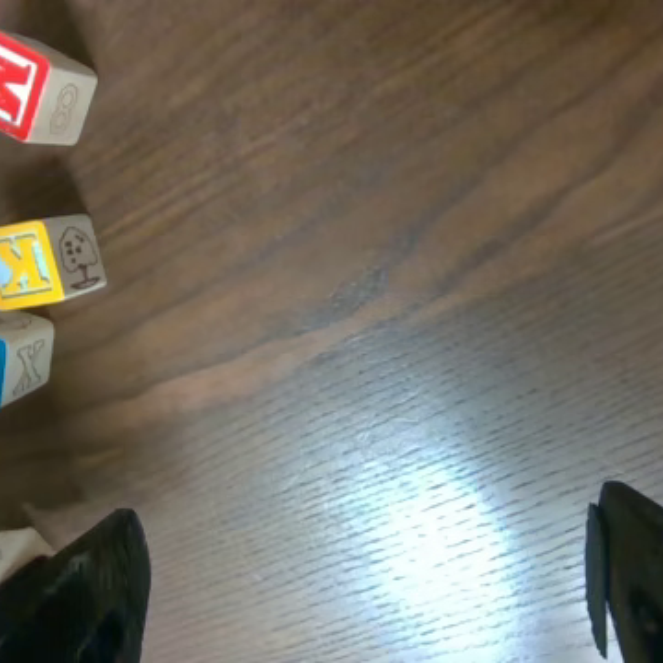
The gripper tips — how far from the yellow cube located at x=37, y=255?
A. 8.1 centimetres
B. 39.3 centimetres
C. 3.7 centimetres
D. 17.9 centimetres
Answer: D
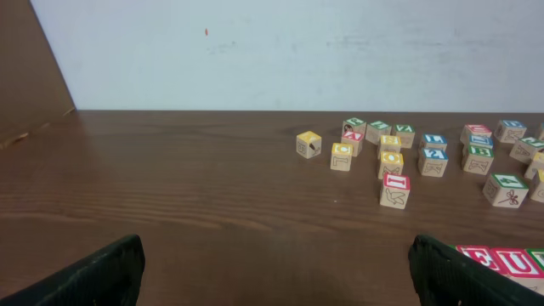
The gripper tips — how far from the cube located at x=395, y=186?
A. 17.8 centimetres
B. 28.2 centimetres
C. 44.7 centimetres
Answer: B
